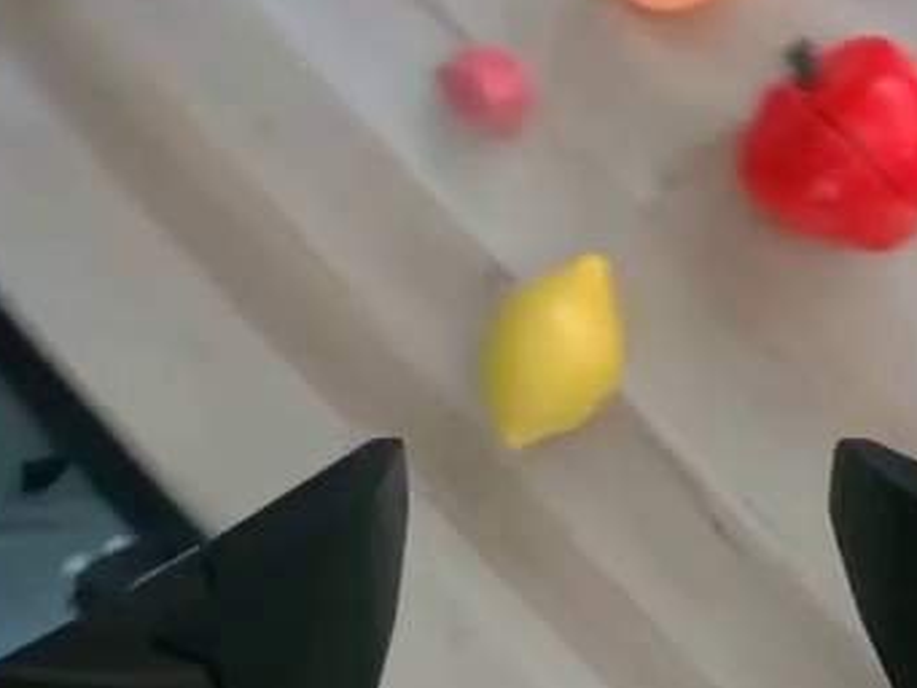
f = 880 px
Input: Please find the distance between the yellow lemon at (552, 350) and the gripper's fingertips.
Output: 15.0 cm
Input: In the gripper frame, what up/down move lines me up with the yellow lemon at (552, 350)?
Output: 4.2 cm down
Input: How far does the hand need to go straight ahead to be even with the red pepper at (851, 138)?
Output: 14.5 cm
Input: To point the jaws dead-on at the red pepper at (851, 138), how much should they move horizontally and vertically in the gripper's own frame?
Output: 6.8 cm right; 2.0 cm up
